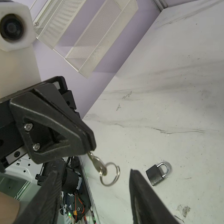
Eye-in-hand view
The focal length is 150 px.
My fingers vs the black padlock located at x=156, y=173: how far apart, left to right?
Right: 141 millimeters.
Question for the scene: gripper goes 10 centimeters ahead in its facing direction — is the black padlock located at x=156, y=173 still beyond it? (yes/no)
Yes.
